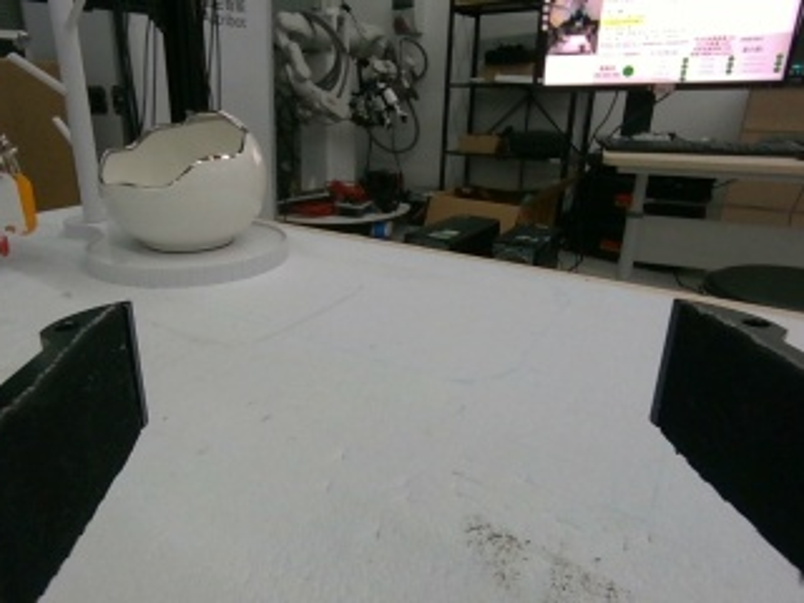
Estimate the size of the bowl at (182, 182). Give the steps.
Physical size ≈ 12.3 cm
Opposite edges: (109, 213), (262, 162)
Apparent size = √((262 - 109)² + (213 - 162)²) = 161 px
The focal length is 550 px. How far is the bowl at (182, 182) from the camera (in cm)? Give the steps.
Distance = focal length × physical size / apparent size = 550 × 12.3 / 161 = 42.0 cm
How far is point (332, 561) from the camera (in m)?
0.163
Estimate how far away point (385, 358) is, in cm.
29.0
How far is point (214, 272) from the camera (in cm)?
40.3
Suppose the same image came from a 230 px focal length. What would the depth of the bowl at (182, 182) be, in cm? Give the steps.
Distance = focal length × physical size / apparent size = 230 × 12.3 / 161 = 17.6 cm
